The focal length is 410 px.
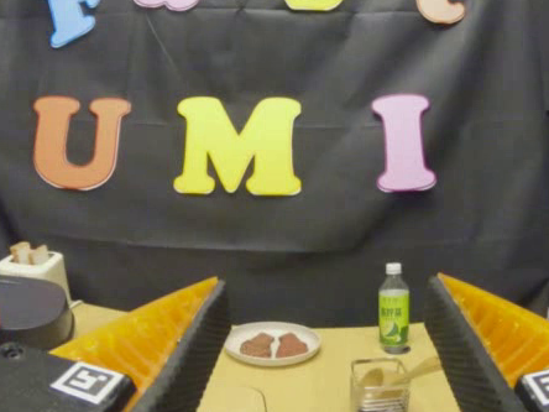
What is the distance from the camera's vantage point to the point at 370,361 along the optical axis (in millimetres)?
541

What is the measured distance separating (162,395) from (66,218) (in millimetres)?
1063

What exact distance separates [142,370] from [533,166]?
1195mm

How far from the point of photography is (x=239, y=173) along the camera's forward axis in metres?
1.087

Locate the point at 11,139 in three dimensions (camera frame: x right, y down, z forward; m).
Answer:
(-0.768, -0.166, 0.952)

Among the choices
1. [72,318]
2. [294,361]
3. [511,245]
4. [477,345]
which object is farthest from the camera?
[511,245]

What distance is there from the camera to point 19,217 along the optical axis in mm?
955

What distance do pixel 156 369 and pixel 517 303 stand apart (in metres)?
1.193

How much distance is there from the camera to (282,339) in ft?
2.723

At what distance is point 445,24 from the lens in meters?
1.048

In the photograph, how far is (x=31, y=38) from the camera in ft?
3.151

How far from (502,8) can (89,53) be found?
1356 mm

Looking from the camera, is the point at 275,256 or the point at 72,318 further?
the point at 275,256

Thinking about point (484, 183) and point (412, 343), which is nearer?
point (412, 343)

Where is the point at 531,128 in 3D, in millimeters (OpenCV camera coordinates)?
(760, -233, 988)

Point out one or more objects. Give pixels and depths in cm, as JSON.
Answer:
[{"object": "cooker", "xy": [15, 300], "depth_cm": 49.9}, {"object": "chopstick holder", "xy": [380, 392], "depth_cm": 47.1}]

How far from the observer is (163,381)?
92mm

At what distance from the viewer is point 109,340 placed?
10.5cm
